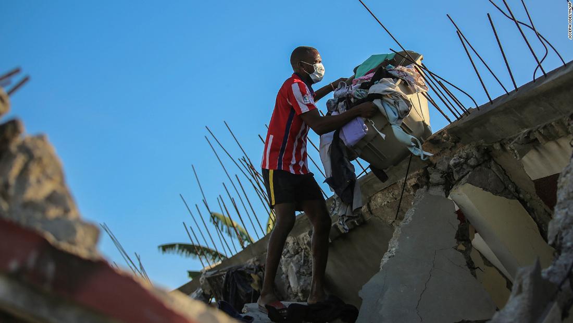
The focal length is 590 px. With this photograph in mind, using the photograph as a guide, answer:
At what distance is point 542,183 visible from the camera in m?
3.29

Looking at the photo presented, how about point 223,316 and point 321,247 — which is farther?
point 321,247

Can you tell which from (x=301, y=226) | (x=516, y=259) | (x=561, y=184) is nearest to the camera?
(x=561, y=184)

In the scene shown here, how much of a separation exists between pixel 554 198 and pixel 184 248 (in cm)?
1188

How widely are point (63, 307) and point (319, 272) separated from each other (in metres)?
2.49

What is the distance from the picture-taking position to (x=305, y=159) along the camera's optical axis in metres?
3.87

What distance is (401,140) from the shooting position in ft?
12.0

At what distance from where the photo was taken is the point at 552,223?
8.04 ft

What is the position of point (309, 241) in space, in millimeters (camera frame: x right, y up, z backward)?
(177, -622, -4617)

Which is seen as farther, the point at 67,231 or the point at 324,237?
the point at 324,237

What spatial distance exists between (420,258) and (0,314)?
2.50 metres

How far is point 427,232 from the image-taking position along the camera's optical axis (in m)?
3.54

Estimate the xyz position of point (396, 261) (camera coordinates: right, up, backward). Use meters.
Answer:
(0.65, -0.59, -3.51)

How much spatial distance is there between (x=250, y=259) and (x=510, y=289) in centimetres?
245

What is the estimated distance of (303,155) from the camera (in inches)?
152

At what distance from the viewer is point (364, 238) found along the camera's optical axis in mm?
4281

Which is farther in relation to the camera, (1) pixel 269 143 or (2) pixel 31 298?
(1) pixel 269 143

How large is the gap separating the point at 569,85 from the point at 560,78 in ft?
0.19

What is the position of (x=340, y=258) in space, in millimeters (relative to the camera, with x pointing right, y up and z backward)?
(399, -717, -4379)

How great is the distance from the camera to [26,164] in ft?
5.27

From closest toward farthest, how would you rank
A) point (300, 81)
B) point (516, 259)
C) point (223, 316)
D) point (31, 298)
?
point (31, 298) → point (223, 316) → point (516, 259) → point (300, 81)

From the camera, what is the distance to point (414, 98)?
388 cm

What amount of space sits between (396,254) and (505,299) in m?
0.66
